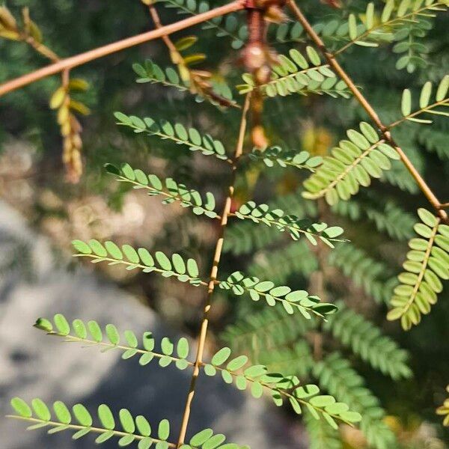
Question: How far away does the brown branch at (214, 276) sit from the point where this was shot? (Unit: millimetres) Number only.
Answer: 178

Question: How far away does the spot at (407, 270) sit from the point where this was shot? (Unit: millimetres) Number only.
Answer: 177

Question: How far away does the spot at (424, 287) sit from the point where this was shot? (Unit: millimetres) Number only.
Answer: 176

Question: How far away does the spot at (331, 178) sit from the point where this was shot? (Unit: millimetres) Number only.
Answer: 172

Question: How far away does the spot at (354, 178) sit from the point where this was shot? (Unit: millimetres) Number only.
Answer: 175

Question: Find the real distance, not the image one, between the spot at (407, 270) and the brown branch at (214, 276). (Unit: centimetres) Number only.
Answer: 3.8

